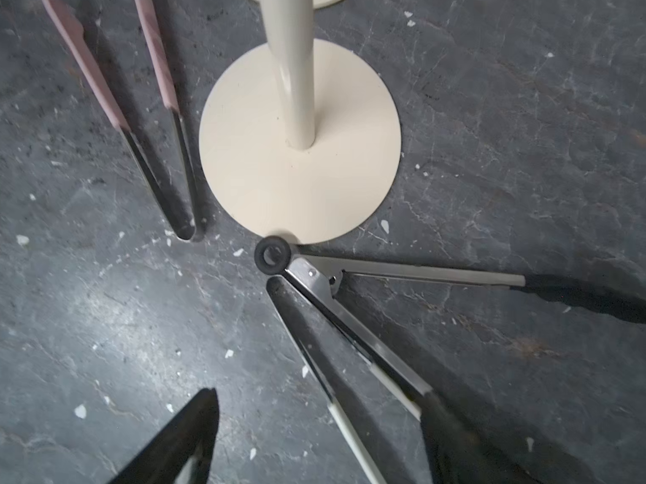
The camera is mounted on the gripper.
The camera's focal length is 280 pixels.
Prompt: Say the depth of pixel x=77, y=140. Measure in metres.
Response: 0.195

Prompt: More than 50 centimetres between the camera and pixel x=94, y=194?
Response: no

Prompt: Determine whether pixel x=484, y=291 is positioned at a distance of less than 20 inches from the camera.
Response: yes

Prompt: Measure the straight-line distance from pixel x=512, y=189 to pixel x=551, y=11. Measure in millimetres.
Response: 135

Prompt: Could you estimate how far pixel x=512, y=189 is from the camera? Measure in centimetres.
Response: 19.9

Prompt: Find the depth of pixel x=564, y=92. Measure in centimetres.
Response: 20.7

